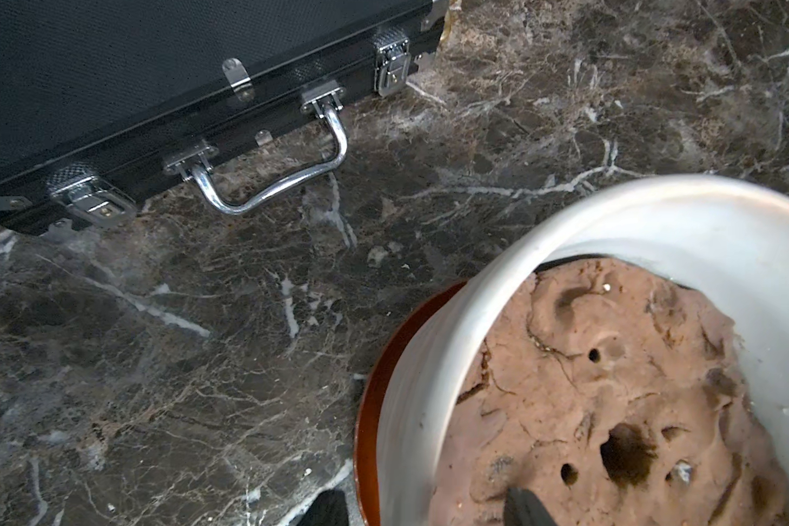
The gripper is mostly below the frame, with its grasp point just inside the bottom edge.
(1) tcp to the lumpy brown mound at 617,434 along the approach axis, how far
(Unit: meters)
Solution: Looking down the gripper's axis, the fingertips are behind the lumpy brown mound at 617,434 by 0.058 m.
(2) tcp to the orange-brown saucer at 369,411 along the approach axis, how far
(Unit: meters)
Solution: Looking down the gripper's axis, the fingertips are behind the orange-brown saucer at 369,411 by 0.110 m.
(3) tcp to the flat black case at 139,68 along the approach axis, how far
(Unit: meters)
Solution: Looking down the gripper's axis, the fingertips are behind the flat black case at 139,68 by 0.170 m.
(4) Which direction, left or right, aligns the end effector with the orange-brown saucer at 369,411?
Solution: With respect to the fingers, the orange-brown saucer at 369,411 is located on the left.
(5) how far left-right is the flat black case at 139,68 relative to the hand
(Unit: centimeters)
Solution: The left/right displacement of the flat black case at 139,68 relative to the tool tip is 15.7 cm left.
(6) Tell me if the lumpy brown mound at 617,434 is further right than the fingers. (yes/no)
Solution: yes
